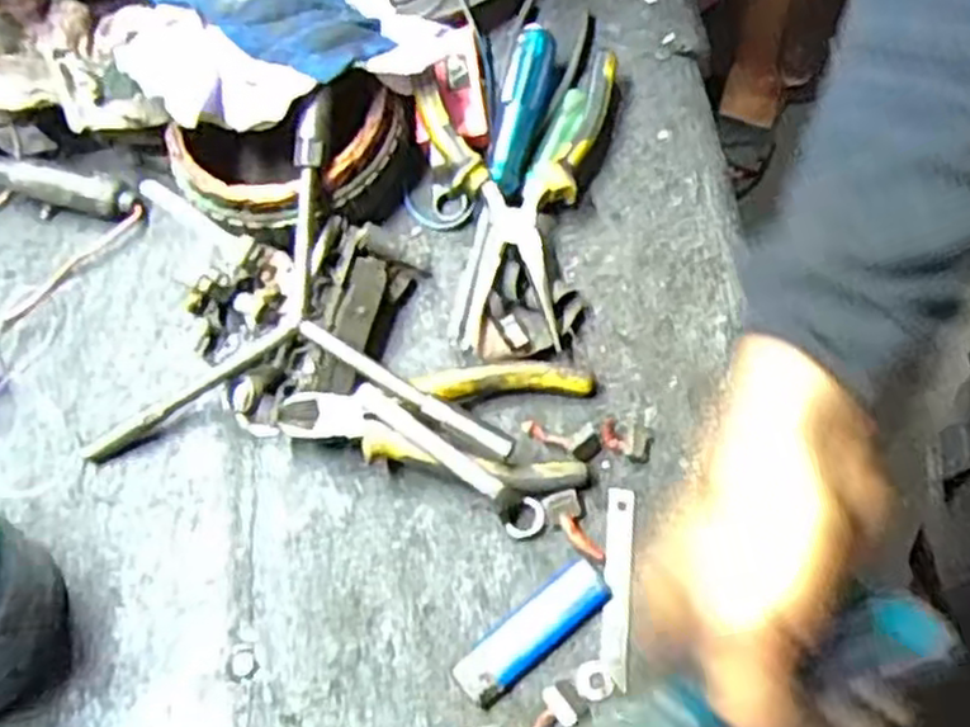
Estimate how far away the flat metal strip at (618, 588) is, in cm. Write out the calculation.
Endpoints: (622, 488), (615, 687)
Actual size ≈ 9.8 cm
Size in the image = √((622 - 615)² + (687 - 488)²) = 199 px
Focal length ≈ 920 px
Distance = focal length × actual size / size in the image = 920 × 9.8 / 199 = 45.3 cm
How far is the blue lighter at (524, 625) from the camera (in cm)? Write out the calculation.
Endpoints: (464, 693), (601, 572)
Actual size ≈ 8.7 cm
Size in the image = √((601 - 464)² + (693 - 572)²) = 183 px
Distance = focal length × actual size / size in the image = 920 × 8.7 / 183 = 43.7 cm
